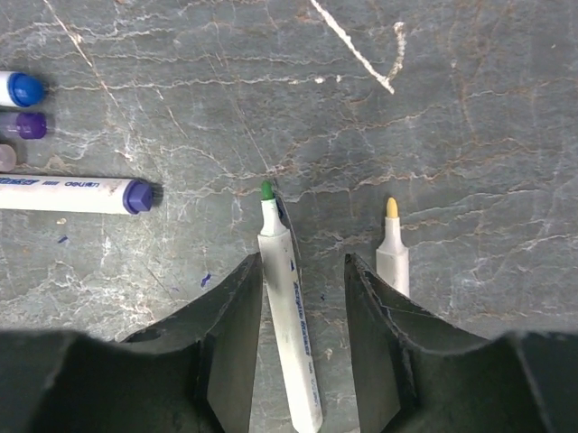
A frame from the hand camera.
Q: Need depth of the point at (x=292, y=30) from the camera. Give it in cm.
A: 14.2 cm or so.
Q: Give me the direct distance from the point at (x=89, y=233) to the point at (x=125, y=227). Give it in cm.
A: Looks like 1.5 cm.
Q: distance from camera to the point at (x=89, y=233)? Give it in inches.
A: The point at (x=89, y=233) sits about 6.2 in away.
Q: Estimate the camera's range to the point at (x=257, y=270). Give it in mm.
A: 127 mm, roughly.
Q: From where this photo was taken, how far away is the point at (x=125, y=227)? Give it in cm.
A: 15.7 cm.
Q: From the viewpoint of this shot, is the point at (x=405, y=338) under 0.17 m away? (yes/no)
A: Yes.
